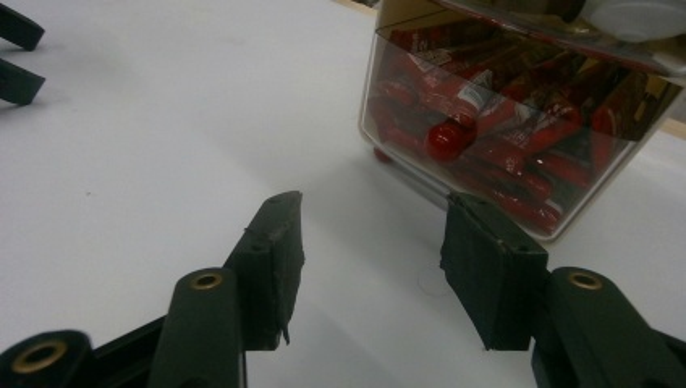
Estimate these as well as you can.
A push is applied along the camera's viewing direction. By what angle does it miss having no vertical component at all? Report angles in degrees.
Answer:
44°
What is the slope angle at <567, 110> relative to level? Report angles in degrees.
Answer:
10°
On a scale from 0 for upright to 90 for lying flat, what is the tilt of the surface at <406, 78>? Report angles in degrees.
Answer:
11°
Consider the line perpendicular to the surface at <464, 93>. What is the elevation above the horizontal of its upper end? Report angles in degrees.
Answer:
13°
